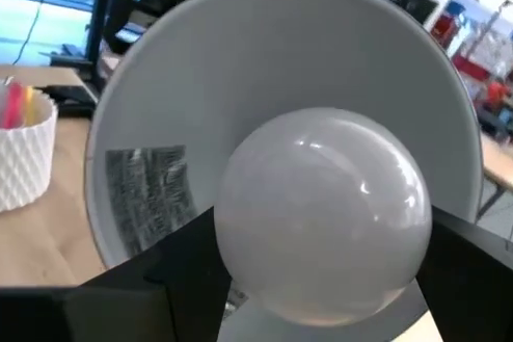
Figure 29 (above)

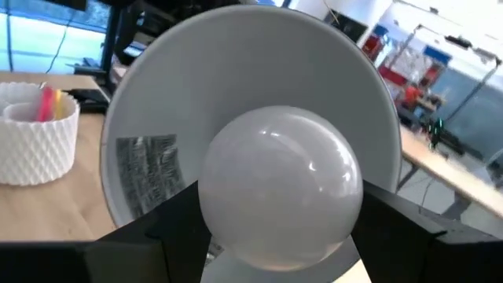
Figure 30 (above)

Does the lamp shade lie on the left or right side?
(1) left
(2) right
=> 1
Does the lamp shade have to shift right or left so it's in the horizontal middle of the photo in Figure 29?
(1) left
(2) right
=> 2
